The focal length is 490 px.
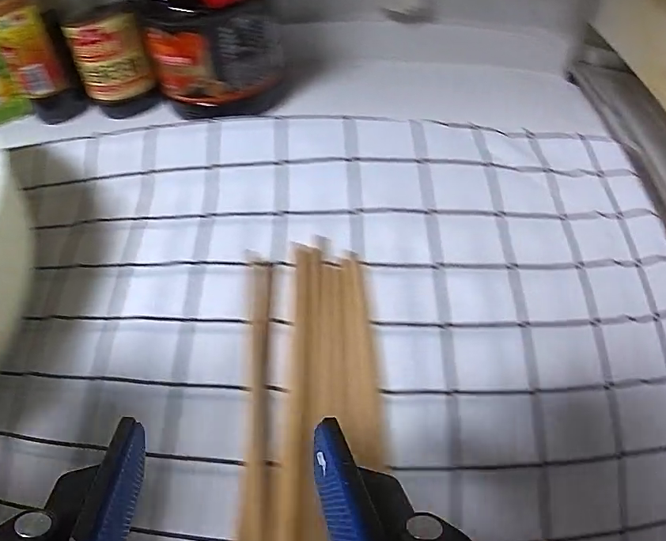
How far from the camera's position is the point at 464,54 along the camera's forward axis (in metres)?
0.415

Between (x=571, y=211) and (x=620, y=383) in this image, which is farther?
(x=571, y=211)

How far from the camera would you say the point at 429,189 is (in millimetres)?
306

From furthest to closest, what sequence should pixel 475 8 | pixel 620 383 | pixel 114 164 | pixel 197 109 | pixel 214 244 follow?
pixel 475 8 → pixel 197 109 → pixel 114 164 → pixel 214 244 → pixel 620 383

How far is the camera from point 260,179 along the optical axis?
0.314 meters

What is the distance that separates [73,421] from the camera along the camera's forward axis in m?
0.219

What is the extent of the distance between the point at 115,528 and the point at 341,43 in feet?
1.382

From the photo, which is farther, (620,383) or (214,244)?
(214,244)

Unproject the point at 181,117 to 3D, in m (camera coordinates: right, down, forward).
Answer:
(-0.117, -0.126, 0.367)

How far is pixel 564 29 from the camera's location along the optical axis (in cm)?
39.3

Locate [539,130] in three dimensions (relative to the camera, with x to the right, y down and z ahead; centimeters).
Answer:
(16.3, -11.0, 34.4)

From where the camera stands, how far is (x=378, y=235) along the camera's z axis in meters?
0.291

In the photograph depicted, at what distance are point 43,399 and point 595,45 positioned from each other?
0.543 meters

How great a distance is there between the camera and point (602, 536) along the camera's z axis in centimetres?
18.6

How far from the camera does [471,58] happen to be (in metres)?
0.418

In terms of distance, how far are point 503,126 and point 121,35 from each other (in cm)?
29.4

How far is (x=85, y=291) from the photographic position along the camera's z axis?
268 millimetres

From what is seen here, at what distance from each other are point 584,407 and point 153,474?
223mm

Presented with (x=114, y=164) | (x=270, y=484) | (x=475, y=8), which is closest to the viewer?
(x=270, y=484)

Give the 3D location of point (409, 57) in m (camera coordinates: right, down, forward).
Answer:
(0.078, -0.196, 0.418)

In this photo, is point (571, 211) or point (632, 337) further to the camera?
point (571, 211)

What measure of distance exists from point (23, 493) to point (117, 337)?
0.336 ft

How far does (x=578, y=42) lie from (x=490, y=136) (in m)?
0.192
